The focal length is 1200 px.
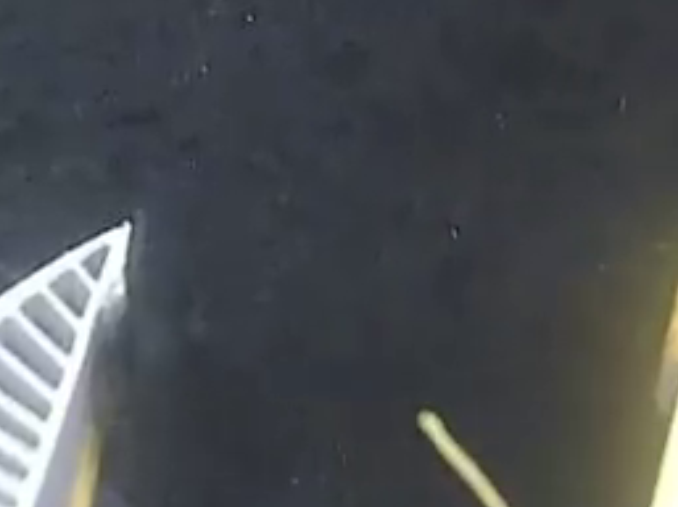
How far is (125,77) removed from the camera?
181mm

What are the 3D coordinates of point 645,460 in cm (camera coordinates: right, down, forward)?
(4.9, 3.2, 20.2)

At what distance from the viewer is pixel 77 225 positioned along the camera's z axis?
0.174 meters

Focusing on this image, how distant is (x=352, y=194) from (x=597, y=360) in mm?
49

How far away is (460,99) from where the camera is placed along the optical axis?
0.205 meters

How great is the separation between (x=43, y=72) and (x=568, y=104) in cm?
9.3

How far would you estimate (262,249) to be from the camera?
18.4 cm

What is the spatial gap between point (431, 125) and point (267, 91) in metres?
0.029

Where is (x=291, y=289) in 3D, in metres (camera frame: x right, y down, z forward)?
(-0.007, 0.005, 0.184)

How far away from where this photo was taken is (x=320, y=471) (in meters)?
0.180

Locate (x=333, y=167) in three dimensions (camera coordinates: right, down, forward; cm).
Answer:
(-0.1, -1.4, 19.2)

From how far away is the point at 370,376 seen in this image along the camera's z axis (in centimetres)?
18.6

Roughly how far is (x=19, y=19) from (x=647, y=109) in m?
0.113

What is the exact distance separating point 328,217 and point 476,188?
28 millimetres

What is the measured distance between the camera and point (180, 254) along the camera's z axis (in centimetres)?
17.9

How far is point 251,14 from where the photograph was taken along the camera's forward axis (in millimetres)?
193

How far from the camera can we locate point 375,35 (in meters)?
0.201
